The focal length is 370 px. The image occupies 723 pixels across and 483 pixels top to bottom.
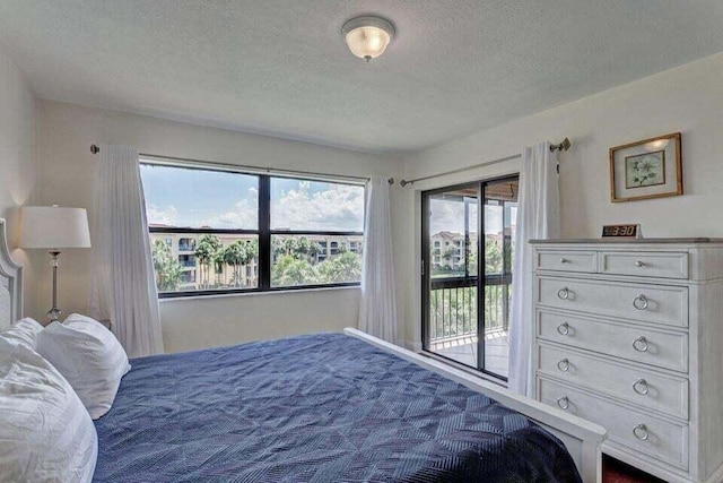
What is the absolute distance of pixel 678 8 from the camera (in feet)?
5.56

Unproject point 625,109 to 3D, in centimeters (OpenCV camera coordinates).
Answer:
(178, -89, 248)

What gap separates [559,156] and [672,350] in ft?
5.22

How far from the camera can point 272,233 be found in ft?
12.3

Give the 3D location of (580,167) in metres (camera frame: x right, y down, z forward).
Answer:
(1.64, -0.55, 2.74)

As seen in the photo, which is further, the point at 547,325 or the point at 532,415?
the point at 547,325

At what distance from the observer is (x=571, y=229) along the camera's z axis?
280 centimetres

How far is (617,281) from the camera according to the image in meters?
2.07

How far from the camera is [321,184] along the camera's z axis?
13.3ft

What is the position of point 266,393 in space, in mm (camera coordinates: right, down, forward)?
(-435, 690, 1671)

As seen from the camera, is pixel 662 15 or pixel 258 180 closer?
pixel 662 15

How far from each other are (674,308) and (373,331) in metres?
2.80

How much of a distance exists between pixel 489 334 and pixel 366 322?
131cm

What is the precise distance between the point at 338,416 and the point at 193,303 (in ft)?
7.72

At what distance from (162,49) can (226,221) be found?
1702mm

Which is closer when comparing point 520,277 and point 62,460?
point 62,460

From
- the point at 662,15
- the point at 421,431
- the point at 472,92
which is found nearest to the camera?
the point at 421,431

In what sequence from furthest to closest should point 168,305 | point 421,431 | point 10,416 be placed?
1. point 168,305
2. point 421,431
3. point 10,416

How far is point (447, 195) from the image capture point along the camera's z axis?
411cm

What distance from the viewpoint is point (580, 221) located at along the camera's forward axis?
2.74 metres

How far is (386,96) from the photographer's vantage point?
8.87 ft

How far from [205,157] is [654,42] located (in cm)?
332

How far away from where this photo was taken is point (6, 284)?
6.66 ft
